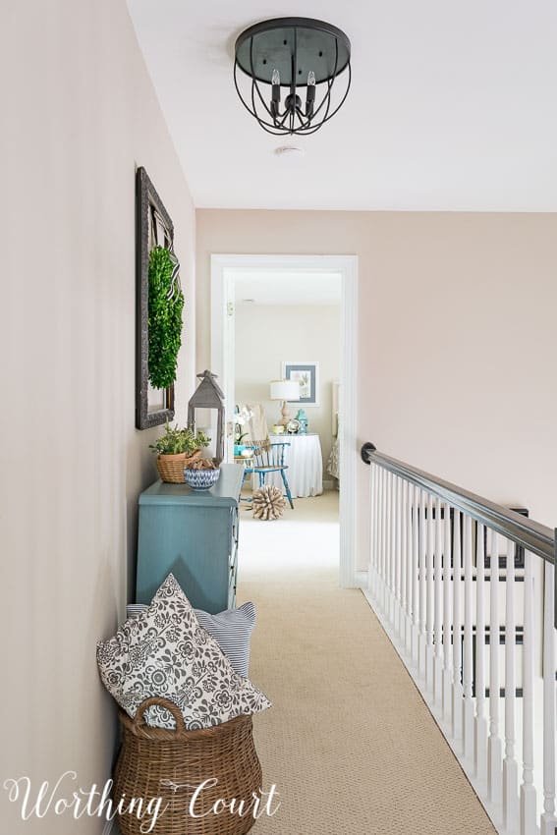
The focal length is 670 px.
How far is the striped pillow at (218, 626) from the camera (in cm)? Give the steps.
Endpoints: (126, 617), (256, 617)
True span ≈ 37.5 cm
Span in pixels = 256 − 126 = 130 px
Depth = focal length × true span ÷ span in pixels = 670 × 37.5 ÷ 130 = 193.3 cm
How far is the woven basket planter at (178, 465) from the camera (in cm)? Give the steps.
Endpoints: (156, 457), (198, 457)
True span ≈ 15.2 cm
Span in pixels = 198 − 156 = 42 px
Depth = focal length × true span ÷ span in pixels = 670 × 15.2 ÷ 42 = 242.5 cm
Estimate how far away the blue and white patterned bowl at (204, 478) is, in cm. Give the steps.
Endpoints: (183, 475), (220, 474)
True span ≈ 12.2 cm
Span in pixels = √((220 − 183)² + (475 − 474)²) = 37 px
Depth = focal length × true span ÷ span in pixels = 670 × 12.2 ÷ 37 = 220.9 cm
